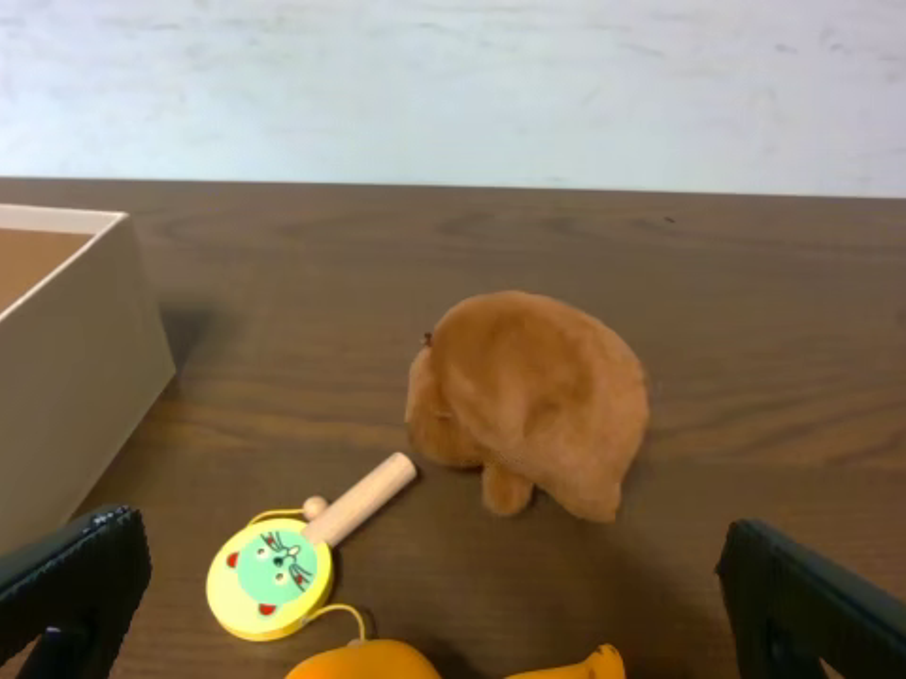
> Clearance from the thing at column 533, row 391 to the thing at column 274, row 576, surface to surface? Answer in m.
0.008
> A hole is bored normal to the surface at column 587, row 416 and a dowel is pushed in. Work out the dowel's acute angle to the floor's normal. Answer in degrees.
61
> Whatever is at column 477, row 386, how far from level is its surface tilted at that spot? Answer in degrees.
61
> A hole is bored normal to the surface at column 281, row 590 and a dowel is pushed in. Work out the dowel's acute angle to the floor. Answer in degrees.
84
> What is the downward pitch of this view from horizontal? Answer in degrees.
36
